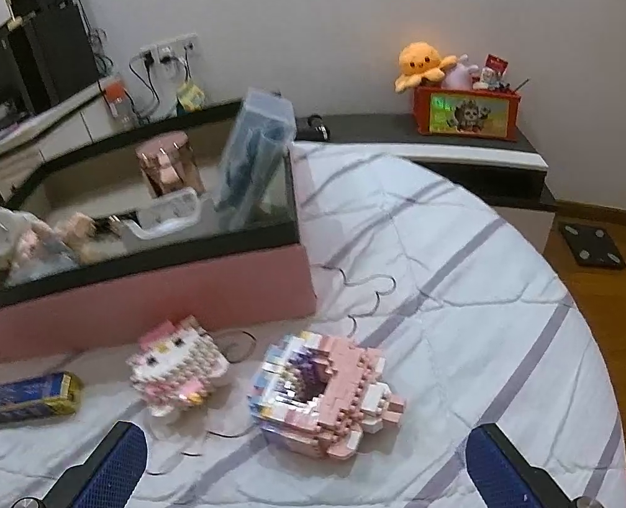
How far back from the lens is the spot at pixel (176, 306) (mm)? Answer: 190mm
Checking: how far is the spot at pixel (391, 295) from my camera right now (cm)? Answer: 20.3cm
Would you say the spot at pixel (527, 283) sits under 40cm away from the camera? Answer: yep
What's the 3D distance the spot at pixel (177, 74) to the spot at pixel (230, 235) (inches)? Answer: 54.7in
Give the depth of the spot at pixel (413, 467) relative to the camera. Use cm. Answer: 12.9cm
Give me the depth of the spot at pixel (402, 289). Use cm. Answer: 20.5cm
